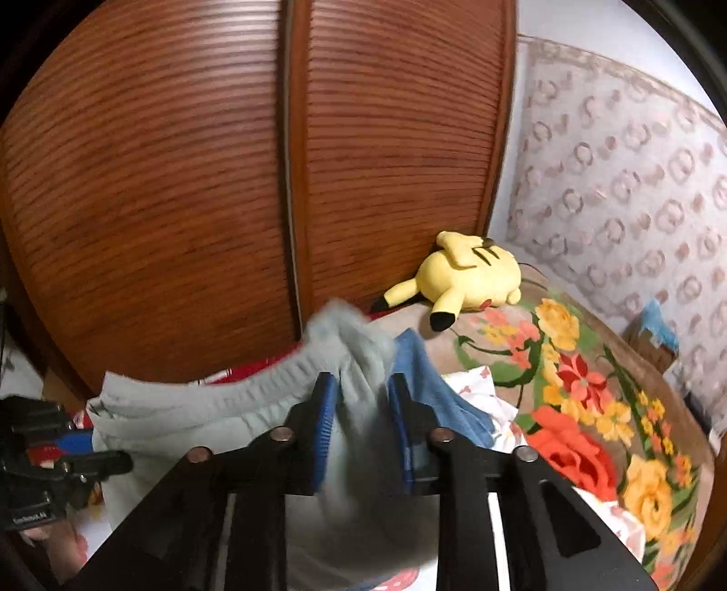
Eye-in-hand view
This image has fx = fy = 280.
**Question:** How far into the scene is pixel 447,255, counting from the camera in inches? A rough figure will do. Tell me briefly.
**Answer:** Close to 30 in.

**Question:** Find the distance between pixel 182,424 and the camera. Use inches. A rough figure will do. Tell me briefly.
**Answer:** It's 5 in away.

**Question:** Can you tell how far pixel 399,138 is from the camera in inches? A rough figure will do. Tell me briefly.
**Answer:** 22 in from the camera.

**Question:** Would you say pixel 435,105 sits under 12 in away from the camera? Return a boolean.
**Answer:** False

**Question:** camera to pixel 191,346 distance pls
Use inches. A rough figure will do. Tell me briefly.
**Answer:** I'd estimate 24 in.

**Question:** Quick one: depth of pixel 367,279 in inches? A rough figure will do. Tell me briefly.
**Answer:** Approximately 31 in.

